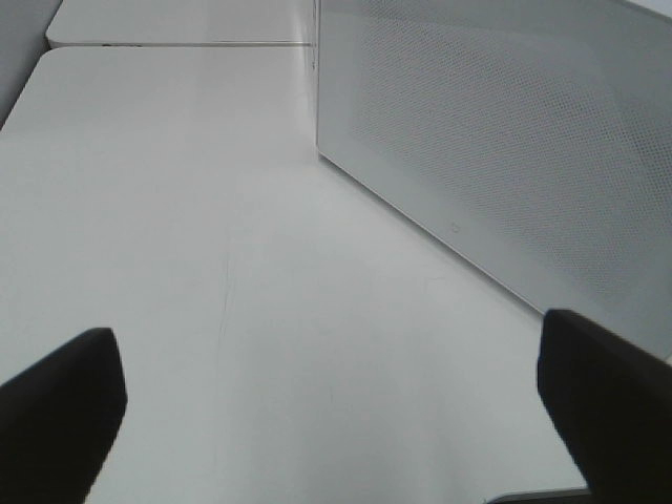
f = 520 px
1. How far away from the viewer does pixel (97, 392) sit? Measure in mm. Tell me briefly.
108 mm from the camera.
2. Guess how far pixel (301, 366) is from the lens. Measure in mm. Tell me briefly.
Roughly 385 mm.
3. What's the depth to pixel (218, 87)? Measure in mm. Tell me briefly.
Roughly 630 mm.
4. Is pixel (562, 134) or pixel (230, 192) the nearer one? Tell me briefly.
Should be pixel (562, 134).
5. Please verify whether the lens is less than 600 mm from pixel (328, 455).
Yes
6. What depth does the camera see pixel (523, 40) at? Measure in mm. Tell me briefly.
315 mm, roughly.
